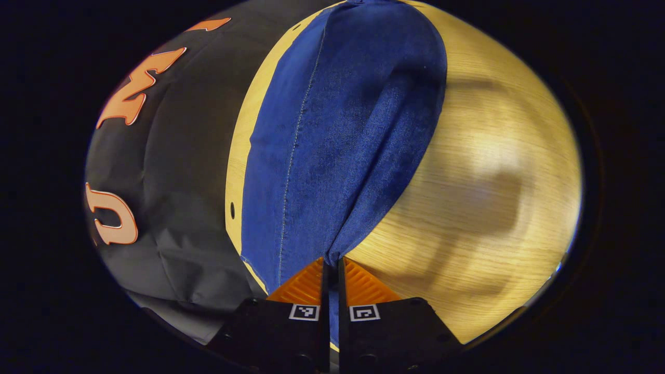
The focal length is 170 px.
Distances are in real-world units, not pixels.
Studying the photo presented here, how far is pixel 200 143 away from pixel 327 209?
54.6 centimetres

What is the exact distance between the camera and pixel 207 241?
0.49 metres

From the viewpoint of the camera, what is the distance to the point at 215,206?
50.8 centimetres

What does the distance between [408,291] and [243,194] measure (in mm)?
367

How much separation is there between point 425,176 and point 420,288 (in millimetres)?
95

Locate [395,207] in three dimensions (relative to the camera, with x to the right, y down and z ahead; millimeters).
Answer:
(45, 14, 113)

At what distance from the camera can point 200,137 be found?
1.318ft

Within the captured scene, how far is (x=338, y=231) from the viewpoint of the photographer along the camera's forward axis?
0.14 metres

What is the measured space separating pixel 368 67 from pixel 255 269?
1.424ft

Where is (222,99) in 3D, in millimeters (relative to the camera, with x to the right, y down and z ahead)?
(-391, -365, 407)

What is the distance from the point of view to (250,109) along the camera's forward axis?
374 mm

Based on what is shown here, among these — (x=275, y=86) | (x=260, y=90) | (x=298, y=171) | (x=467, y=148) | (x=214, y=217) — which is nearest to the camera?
(x=467, y=148)

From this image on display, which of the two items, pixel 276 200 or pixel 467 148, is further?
pixel 276 200

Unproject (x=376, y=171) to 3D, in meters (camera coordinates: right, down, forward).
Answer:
(0.032, -0.015, 0.115)

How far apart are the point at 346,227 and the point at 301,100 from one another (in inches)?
7.30

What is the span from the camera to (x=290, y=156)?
0.20 meters

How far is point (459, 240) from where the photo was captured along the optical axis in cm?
7.8

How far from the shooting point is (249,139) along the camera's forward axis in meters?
0.34

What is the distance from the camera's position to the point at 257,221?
0.28 meters

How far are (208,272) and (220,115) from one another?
70.1 centimetres

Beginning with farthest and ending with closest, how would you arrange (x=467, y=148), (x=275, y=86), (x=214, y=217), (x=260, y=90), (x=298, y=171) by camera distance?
1. (x=214, y=217)
2. (x=260, y=90)
3. (x=275, y=86)
4. (x=298, y=171)
5. (x=467, y=148)

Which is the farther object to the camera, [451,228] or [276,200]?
[276,200]
